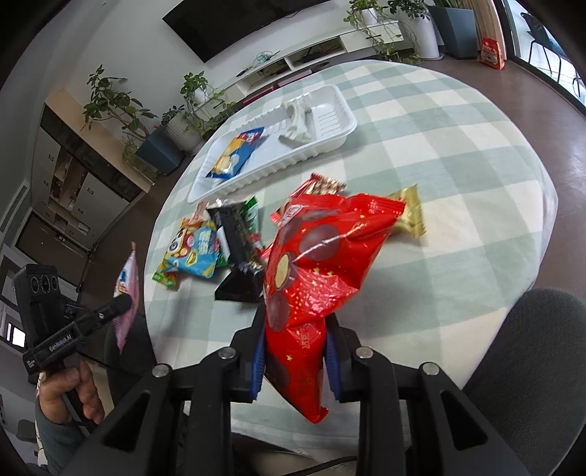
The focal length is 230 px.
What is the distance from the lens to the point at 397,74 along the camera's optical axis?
28.4cm

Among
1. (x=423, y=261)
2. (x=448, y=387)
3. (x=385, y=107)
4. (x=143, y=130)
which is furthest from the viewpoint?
(x=143, y=130)

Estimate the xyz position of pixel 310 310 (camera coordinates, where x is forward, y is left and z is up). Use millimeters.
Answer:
(76, -6, -20)

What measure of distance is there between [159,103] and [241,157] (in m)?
2.760

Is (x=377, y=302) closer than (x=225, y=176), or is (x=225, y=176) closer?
(x=377, y=302)

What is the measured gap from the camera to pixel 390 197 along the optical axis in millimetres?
166

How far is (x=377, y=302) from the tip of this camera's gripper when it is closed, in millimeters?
60

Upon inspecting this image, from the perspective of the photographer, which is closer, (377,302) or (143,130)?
(377,302)

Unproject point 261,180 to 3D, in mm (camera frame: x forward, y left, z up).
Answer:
(288, 42, 96)

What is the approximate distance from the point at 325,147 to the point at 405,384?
24.6 cm

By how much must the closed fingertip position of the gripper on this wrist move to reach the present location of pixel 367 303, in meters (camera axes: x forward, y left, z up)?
(0.020, -0.052, 0.001)

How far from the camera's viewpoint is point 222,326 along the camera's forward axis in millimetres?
201

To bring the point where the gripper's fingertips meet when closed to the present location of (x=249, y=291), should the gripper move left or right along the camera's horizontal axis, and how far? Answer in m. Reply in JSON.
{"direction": "left", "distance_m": 0.037}

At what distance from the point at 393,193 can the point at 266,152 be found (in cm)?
22.9

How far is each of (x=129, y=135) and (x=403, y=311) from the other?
3145 millimetres

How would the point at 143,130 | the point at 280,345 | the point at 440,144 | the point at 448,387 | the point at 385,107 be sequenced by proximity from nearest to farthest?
the point at 448,387, the point at 280,345, the point at 440,144, the point at 385,107, the point at 143,130

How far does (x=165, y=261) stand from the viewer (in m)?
0.252

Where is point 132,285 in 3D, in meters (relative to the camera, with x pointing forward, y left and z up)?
(0.184, 0.163, -0.033)

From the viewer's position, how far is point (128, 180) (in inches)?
91.59

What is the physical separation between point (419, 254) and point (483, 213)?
71 mm

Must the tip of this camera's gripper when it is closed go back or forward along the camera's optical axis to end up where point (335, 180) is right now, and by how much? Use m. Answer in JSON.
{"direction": "forward", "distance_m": 0.077}

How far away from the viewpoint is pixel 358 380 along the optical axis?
6.2 centimetres

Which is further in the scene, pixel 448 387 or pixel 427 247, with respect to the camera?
pixel 427 247

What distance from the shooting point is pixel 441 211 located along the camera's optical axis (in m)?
0.151

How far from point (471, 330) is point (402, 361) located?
0.051m

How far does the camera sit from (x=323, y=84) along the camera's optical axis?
383 millimetres

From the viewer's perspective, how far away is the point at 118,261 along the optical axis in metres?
2.012
